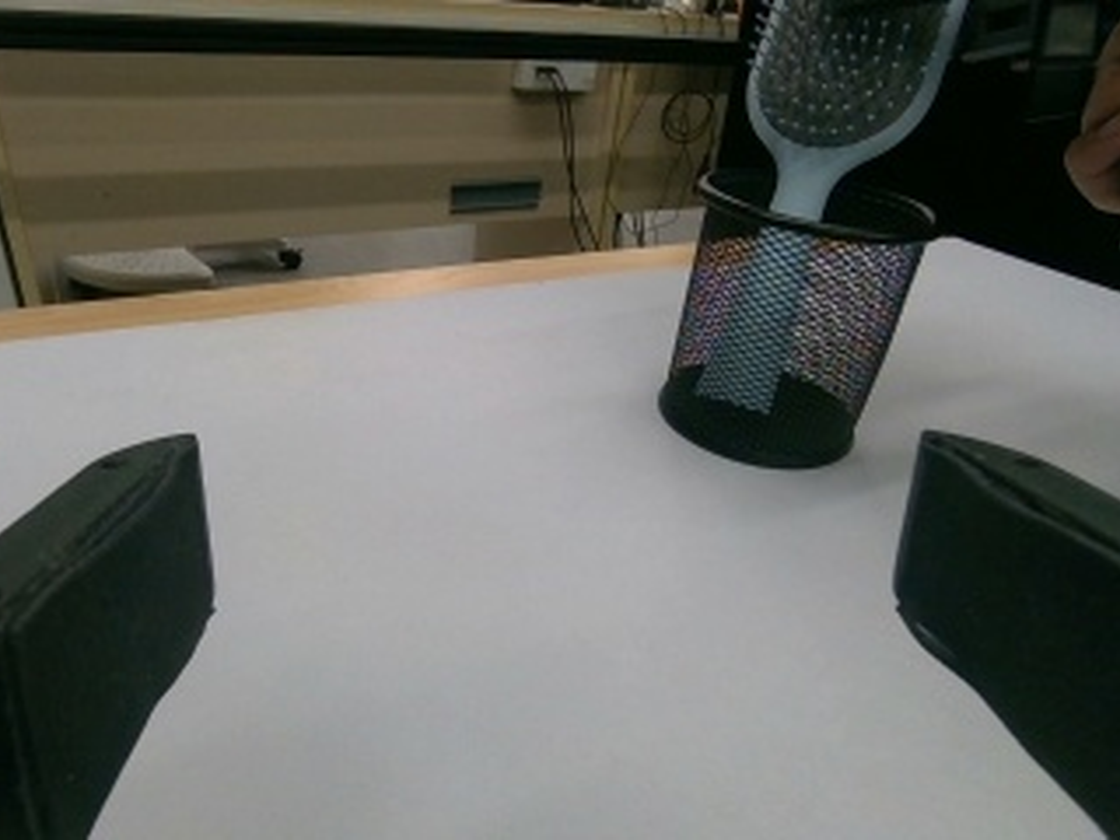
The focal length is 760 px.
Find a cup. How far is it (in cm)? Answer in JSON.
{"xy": [796, 295], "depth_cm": 26.8}
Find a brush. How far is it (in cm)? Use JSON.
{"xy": [852, 54], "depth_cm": 28.9}
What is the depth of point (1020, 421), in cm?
35.1
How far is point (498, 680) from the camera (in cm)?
20.2
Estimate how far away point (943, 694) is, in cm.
20.7
